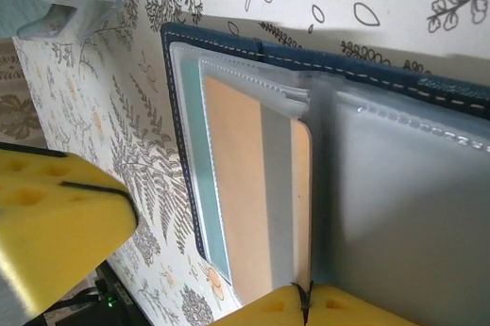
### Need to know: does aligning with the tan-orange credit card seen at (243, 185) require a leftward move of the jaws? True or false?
true

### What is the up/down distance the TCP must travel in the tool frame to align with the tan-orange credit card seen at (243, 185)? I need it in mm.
up by 19 mm

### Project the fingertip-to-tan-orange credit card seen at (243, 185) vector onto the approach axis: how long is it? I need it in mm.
29 mm

